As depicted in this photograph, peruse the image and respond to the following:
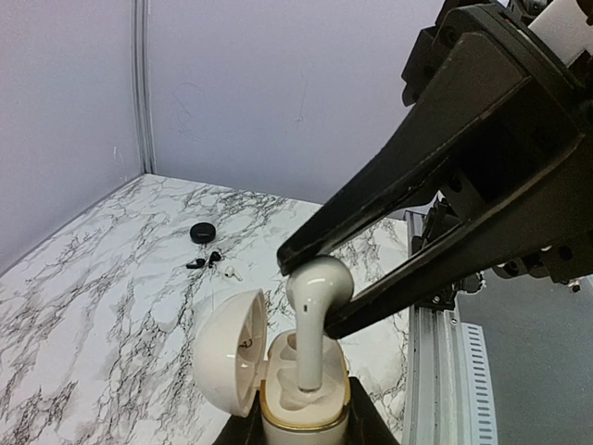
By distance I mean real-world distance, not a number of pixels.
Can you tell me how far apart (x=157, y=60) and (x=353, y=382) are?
865 mm

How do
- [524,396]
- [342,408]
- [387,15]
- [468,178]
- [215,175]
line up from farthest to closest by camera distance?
[215,175]
[387,15]
[524,396]
[468,178]
[342,408]

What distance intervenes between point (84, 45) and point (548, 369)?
3.547 feet

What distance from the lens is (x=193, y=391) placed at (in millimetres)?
309

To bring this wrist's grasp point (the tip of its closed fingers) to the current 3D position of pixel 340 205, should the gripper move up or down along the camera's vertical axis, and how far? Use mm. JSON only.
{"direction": "up", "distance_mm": 58}

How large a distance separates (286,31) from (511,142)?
0.647m

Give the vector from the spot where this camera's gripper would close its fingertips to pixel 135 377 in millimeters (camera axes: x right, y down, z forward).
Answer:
(-201, 126, 218)

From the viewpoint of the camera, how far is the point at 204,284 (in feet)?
1.515

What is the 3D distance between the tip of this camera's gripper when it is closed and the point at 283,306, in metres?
0.351

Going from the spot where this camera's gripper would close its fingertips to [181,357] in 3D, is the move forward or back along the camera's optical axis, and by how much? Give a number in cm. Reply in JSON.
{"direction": "forward", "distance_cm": 25.4}

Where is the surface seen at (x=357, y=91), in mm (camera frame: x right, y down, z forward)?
(116, -290, 611)

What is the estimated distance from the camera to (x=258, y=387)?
0.077m

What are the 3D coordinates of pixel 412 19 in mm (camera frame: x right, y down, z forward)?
(221, -418, 502)

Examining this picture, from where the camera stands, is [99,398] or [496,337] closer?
[99,398]

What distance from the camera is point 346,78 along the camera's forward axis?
603 millimetres

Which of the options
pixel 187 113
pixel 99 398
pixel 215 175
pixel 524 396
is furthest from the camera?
pixel 215 175

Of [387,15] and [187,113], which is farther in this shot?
[187,113]

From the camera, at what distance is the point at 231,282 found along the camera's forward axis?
47.1cm

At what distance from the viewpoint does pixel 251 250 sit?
1.782ft

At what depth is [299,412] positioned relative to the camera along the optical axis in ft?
0.214

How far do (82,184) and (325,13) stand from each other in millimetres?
670

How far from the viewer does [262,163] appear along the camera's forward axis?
2.483ft

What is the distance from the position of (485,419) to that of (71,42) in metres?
0.976

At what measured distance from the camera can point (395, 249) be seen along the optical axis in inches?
22.61

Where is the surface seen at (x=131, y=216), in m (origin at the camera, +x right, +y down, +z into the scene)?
(-0.370, -0.026, 0.607)

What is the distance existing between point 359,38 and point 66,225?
74.3 cm

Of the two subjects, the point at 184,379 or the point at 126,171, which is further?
the point at 126,171
